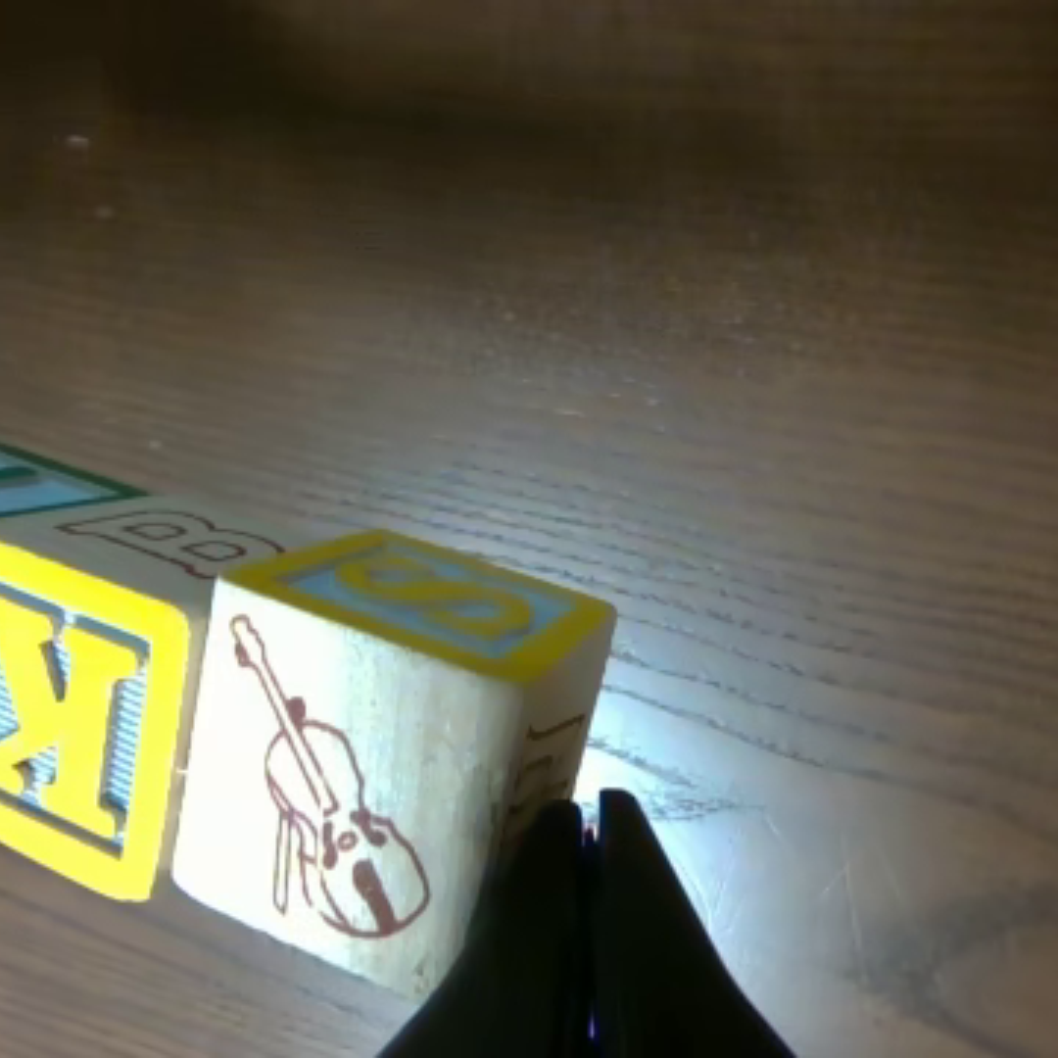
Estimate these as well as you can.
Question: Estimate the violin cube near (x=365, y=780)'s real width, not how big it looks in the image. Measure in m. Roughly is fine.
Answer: 0.03

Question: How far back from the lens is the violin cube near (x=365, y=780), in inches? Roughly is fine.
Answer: 3

